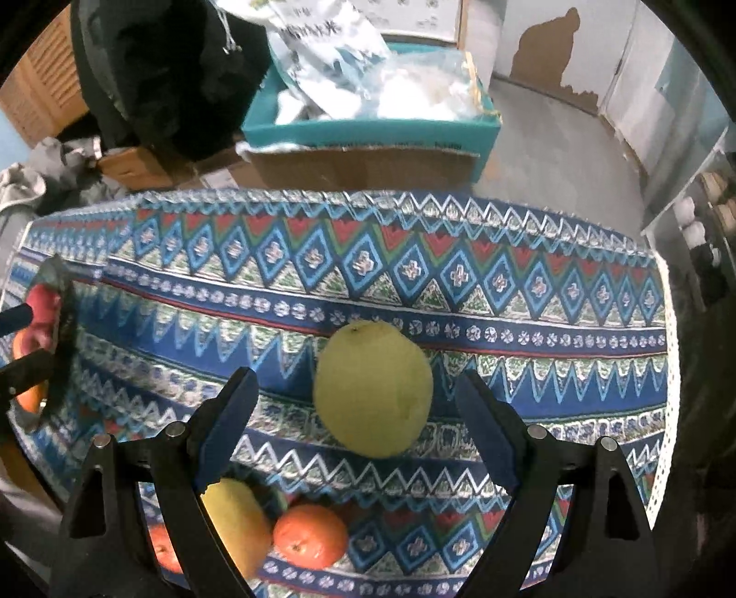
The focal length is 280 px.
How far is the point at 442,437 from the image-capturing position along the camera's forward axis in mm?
173

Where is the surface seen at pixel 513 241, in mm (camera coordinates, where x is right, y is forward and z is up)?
(125, 198, 44)

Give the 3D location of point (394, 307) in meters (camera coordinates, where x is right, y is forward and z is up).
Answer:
(0.028, 0.202, -0.007)

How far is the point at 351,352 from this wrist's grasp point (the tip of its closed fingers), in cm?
1.6

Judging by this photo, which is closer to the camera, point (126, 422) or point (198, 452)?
point (198, 452)

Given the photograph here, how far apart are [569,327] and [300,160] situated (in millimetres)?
378

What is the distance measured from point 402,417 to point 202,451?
0.096m

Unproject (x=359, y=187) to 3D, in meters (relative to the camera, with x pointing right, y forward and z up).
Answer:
(0.006, 0.419, 0.170)

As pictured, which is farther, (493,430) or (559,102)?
(559,102)

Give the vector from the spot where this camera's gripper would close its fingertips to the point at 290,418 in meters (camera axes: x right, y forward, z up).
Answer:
(-0.047, 0.054, -0.048)

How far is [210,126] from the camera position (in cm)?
52.7

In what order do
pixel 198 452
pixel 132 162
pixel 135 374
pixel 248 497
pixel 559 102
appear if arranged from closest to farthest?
pixel 198 452, pixel 248 497, pixel 135 374, pixel 132 162, pixel 559 102

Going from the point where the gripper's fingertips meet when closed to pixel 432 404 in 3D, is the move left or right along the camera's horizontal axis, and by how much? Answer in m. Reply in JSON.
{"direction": "right", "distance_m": 0.052}

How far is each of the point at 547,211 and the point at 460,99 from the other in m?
0.213

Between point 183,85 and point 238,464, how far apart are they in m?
0.616

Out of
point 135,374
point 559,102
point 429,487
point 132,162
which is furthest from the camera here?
point 559,102

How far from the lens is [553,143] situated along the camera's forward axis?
2.545ft

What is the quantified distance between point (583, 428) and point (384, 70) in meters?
0.462

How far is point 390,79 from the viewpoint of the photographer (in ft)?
1.002

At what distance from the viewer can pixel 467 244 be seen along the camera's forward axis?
20.3 cm

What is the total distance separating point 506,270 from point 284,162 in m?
0.327

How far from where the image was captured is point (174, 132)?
40.5cm

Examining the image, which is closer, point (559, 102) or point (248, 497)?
point (248, 497)

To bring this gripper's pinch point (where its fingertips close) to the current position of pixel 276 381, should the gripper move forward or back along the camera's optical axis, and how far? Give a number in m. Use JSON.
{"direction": "forward", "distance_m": 0.064}

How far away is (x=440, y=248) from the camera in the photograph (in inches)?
8.04

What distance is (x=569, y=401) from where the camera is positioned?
16.6 centimetres

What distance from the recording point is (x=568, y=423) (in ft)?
0.525
